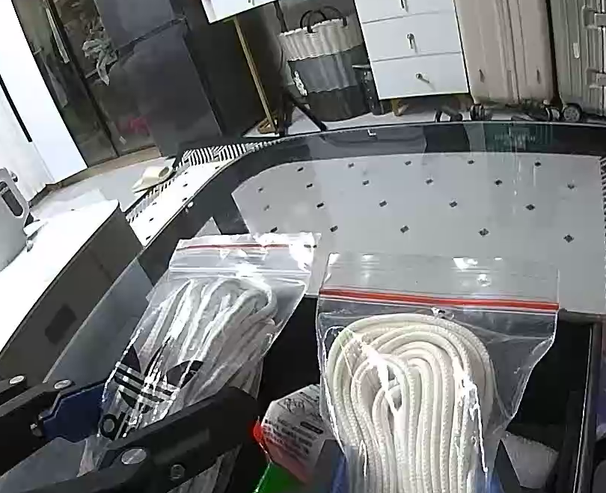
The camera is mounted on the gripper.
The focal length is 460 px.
### I want the one farther from the camera, point (390, 54) or point (298, 440).
(A) point (298, 440)
(B) point (390, 54)
B

### I want the one farther from the camera, point (394, 113) or point (370, 395).
(A) point (394, 113)
(B) point (370, 395)
A

### I want the one farther from the camera, point (257, 76) or point (295, 291).
(A) point (257, 76)
(B) point (295, 291)
A

### So is point (208, 215) further from the camera than 100 centimeters, would you say?
(A) Yes
(B) No
B

### If I drew a straight line from point (370, 395) to point (394, 113), how long would it be?
(A) 96.3 centimeters
(B) 171.2 centimeters
B

